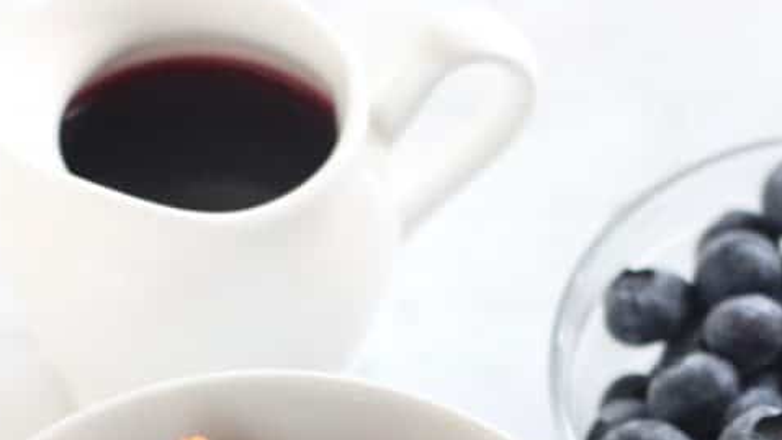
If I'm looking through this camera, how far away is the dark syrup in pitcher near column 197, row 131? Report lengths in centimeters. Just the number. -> 39.9
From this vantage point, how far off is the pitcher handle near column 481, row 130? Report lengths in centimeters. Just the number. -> 41.1
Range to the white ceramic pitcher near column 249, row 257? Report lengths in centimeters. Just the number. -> 38.1
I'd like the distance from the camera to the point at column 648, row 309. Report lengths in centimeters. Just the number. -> 41.2
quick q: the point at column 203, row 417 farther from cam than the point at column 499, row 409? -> No
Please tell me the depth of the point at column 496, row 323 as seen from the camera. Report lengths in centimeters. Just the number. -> 43.7
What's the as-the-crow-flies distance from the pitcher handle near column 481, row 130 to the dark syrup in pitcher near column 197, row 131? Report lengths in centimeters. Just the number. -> 4.7
